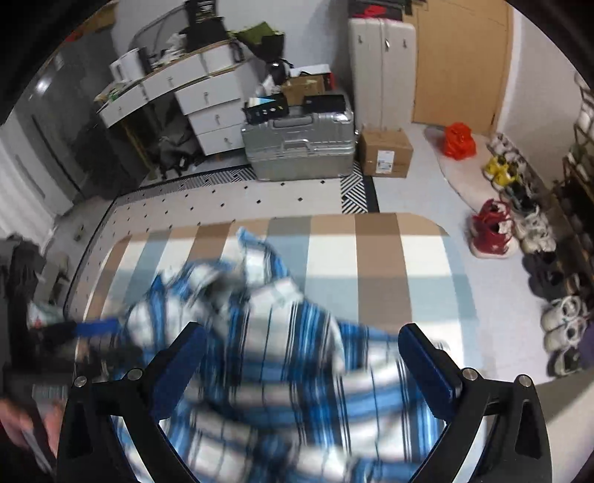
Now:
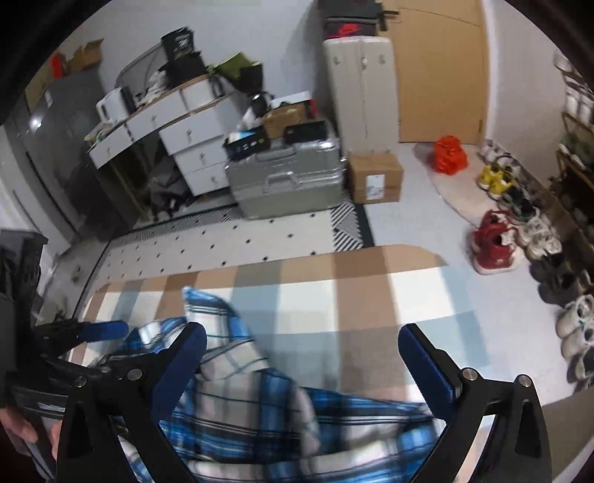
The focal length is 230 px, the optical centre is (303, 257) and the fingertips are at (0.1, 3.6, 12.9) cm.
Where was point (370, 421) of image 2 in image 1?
[385, 349]
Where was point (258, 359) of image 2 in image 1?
[296, 292]
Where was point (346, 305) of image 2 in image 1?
[365, 257]
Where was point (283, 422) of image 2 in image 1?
[315, 348]
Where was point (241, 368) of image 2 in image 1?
[282, 298]
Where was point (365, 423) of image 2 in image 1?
[381, 349]
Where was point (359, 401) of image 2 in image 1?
[377, 332]
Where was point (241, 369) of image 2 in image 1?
[281, 299]
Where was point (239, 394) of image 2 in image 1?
[279, 319]
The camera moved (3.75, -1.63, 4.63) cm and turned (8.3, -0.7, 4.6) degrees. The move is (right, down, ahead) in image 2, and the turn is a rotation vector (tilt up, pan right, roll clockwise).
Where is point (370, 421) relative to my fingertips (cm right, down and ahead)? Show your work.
Match in image 1: (385, 349)
Lens distortion: too large to triangulate
Depth ≈ 14.2 cm
Right of the camera ≈ 5.3 cm
Down from the camera ≈ 13.0 cm
From the fingertips = (right, down, depth) − fingertips = (5.3, 13.0, 14.2) − (0.1, 3.6, 12.9) = (5.2, 9.4, 1.3) cm
Between the fingers? no
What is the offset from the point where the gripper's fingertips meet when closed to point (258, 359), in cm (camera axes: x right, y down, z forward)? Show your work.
Match in image 1: (296, 292)
Lens distortion: too large to triangulate
Depth ≈ 17.6 cm
Right of the camera ≈ -3.7 cm
Down from the camera ≈ 8.6 cm
From the fingertips = (right, down, depth) − fingertips = (-3.7, 8.6, 17.6) − (0.1, 3.6, 12.9) = (-3.8, 5.0, 4.7) cm
Between the fingers? no
